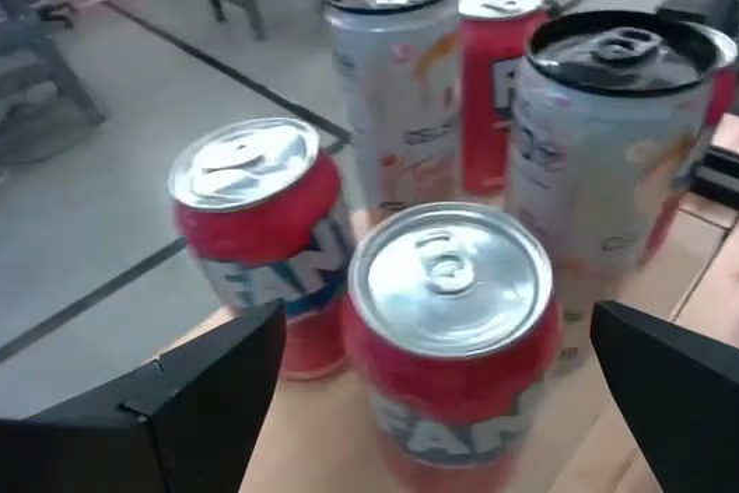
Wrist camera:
If the camera image were flipped horizontally, on which side of the red can seen at <503, 14> would the red canned beverage seen at <254, 178> appear, right or left? Return JSON. -> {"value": "right"}
Sweeping the white can seen at <393, 25> away from the red canned beverage seen at <254, 178> means moving it which way in the image, right or left? Return JSON. -> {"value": "right"}
If the camera were rotated 180 degrees about its viewing axis, would the red can seen at <503, 14> appear to the left of the gripper? Return JSON. -> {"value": "yes"}
